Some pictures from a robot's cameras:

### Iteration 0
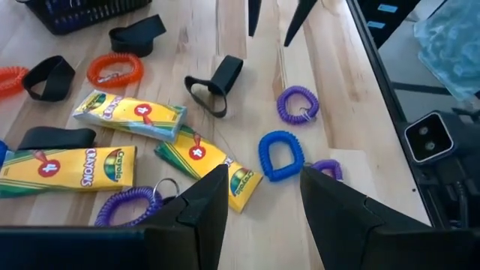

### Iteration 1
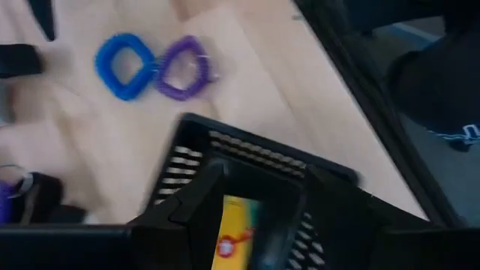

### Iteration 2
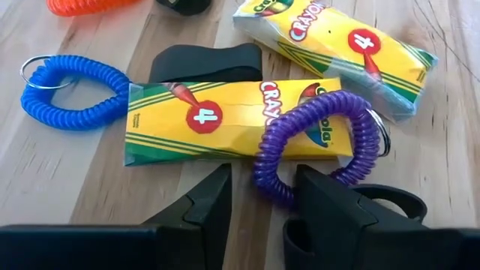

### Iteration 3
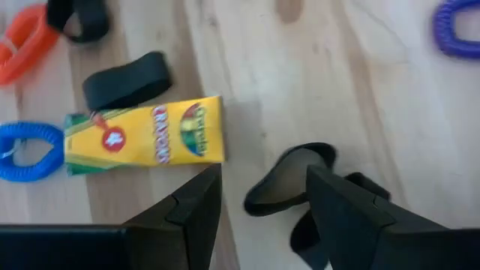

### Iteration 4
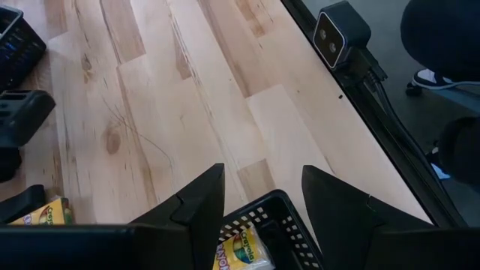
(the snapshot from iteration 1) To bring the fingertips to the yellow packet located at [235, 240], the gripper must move 0.014 m left, 0.070 m down and 0.038 m forward.
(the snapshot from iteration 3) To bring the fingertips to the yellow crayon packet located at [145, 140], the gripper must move 0.063 m left, 0.008 m up and 0.028 m forward.
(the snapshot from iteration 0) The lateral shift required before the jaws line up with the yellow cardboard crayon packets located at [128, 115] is 0.112 m left.
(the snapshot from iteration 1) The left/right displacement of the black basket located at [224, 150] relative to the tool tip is 0.022 m left.
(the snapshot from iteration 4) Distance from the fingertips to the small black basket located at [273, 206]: 0.084 m.
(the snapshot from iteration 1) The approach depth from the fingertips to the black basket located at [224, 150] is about 0.068 m.
